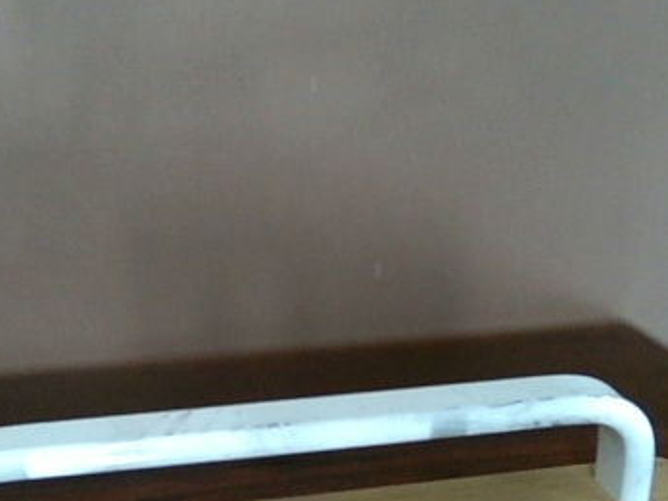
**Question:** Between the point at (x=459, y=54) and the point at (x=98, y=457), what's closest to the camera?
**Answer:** The point at (x=98, y=457).

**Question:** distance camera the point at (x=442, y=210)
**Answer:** Approx. 31.0 cm.

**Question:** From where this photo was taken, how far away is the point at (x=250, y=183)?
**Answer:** Approx. 29.0 cm.

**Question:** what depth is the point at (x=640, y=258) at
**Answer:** Approx. 33.6 cm.

